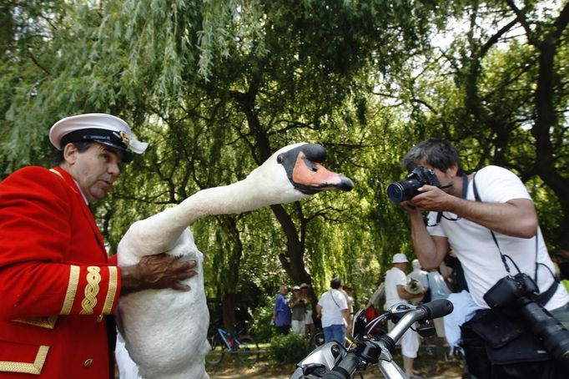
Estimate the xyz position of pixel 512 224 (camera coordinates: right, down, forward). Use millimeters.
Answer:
(898, 140, 2125)

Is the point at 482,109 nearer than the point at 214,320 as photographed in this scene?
Yes

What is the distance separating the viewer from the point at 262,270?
683 inches

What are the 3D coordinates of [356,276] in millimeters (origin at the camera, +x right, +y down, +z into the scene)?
(1988, 2401, 14867)

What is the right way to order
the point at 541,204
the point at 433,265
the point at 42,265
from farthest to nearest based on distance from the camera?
the point at 541,204 → the point at 433,265 → the point at 42,265

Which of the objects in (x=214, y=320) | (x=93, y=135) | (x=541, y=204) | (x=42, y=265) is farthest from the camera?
(x=214, y=320)

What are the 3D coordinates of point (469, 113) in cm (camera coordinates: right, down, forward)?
(296, -122, 863)

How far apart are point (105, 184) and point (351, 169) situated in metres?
8.58

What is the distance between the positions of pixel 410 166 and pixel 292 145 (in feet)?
4.28

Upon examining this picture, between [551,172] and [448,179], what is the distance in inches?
244

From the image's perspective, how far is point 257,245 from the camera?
1304cm

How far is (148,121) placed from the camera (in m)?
8.85

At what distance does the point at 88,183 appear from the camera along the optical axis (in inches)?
79.0

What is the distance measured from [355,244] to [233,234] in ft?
8.87

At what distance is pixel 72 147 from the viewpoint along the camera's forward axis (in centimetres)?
202

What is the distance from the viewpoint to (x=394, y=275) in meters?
7.22

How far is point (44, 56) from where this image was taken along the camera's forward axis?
6.67 meters

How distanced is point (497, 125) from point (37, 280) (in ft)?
27.0

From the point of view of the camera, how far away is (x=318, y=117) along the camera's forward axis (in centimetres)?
881

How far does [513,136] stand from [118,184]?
22.3 ft

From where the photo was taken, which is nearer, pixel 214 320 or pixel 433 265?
pixel 433 265

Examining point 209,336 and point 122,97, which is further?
point 209,336

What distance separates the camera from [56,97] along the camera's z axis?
5848mm
